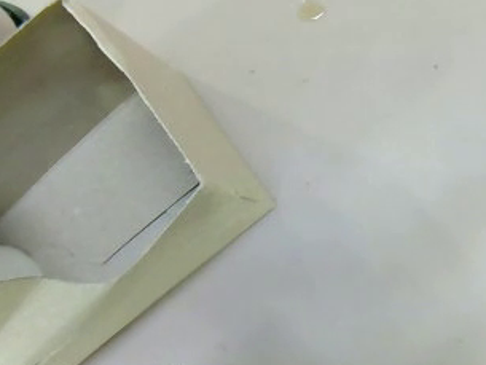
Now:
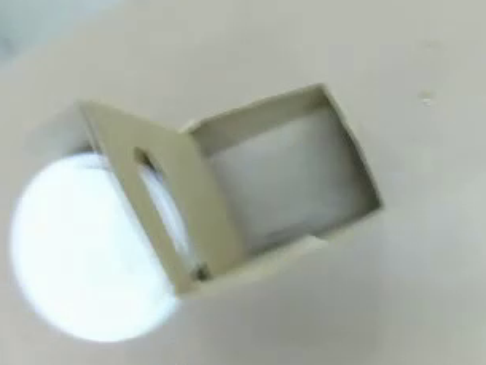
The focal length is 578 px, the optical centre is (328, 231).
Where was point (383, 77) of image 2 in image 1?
[229, 1]
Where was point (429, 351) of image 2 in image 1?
out of view
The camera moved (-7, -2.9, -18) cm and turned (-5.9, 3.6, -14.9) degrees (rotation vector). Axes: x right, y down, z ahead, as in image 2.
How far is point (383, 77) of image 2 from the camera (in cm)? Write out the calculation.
Match in image 1: (229, 1)
Lens distortion: too large to triangulate
Estimated depth ≈ 42.2 cm
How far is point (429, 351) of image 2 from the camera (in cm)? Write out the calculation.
Match in image 1: out of view, so can't triangulate
Estimated depth ≈ 42.2 cm
